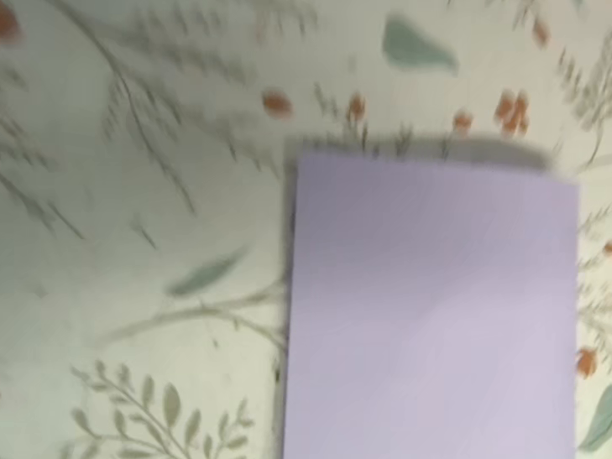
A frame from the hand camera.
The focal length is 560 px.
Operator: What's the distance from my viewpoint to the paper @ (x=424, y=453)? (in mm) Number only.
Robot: 199
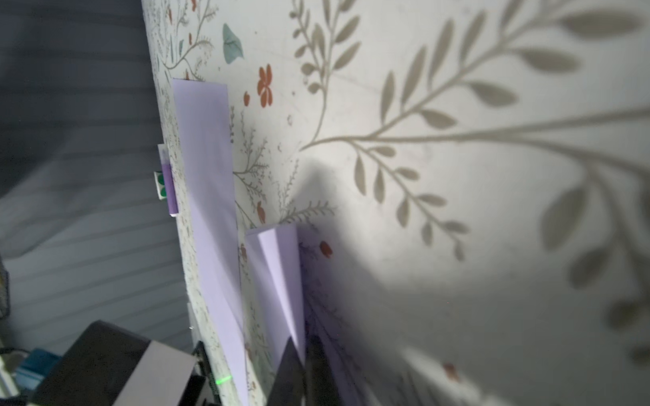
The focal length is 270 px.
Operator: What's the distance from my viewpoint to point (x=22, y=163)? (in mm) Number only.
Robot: 455
